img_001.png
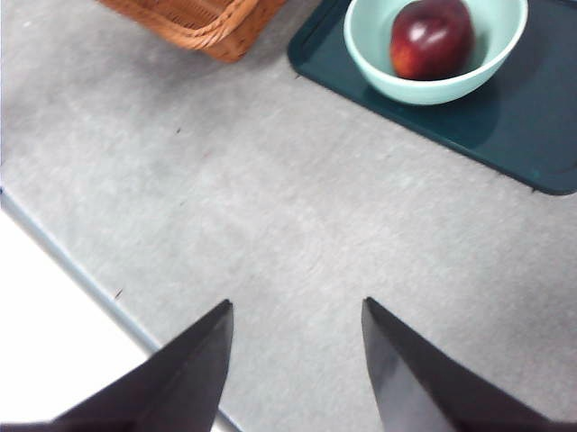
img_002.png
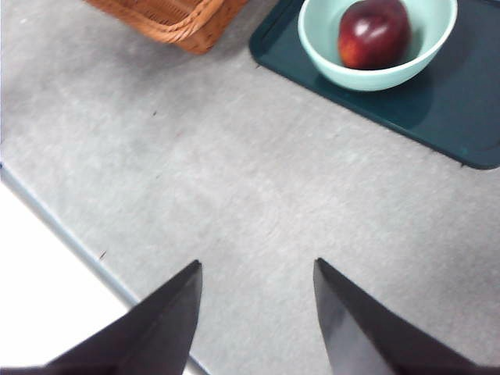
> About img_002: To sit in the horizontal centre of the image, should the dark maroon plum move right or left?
Left.
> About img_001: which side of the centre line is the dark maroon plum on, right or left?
Right.
